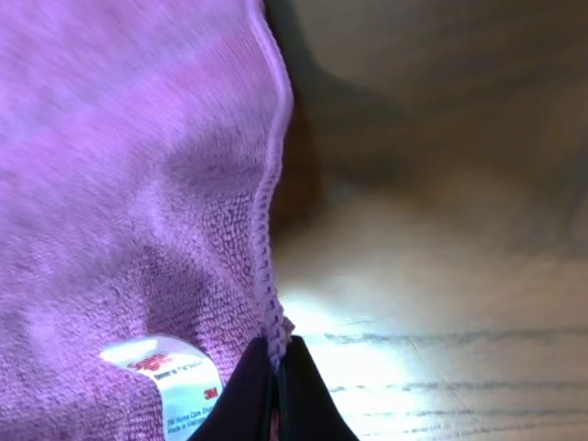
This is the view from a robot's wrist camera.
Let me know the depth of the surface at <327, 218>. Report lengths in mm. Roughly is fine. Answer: 152
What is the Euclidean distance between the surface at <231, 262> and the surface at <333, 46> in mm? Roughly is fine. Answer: 81
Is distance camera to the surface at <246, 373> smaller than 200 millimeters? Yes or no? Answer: yes
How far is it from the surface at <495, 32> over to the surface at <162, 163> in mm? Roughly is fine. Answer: 122
